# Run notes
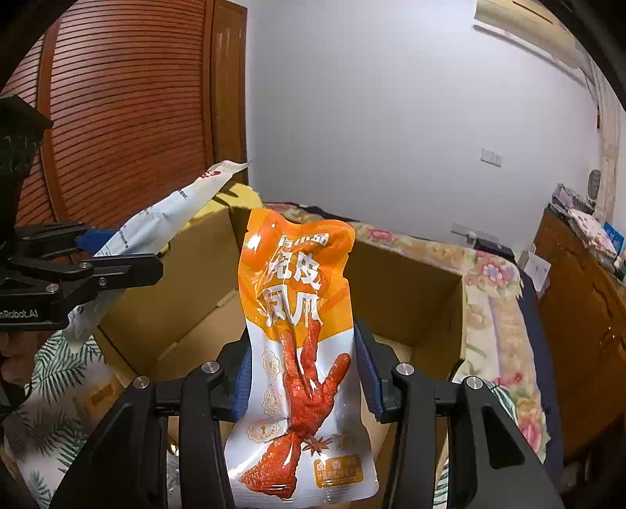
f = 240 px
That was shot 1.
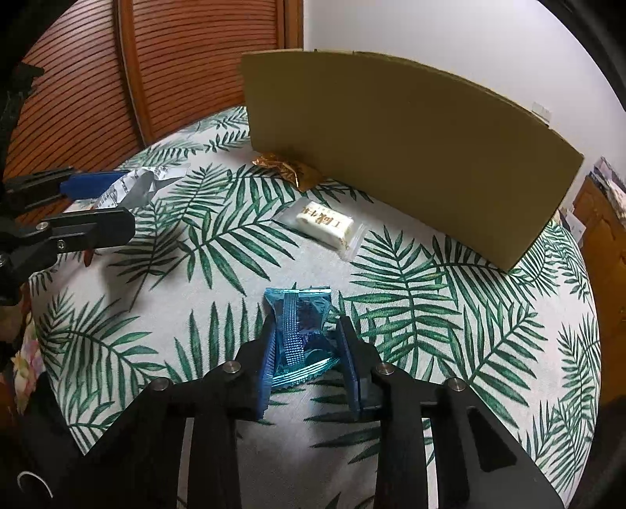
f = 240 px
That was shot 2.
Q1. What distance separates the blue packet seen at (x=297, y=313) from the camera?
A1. About 11.7 cm

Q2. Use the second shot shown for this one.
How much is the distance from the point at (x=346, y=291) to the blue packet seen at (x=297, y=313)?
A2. About 4.4 cm

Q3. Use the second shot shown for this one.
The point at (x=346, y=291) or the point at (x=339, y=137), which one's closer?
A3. The point at (x=346, y=291)

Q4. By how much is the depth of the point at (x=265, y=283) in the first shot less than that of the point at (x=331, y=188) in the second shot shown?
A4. 10.2 cm

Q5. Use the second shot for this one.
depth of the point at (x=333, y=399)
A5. About 10.7 cm

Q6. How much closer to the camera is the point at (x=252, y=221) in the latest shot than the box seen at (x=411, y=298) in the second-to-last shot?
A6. 5.8 cm

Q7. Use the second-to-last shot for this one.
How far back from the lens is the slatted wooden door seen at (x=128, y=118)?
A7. About 53.7 cm

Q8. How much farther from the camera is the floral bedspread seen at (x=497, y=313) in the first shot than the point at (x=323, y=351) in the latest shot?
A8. 54.8 cm

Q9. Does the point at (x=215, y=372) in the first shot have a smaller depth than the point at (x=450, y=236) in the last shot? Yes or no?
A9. Yes

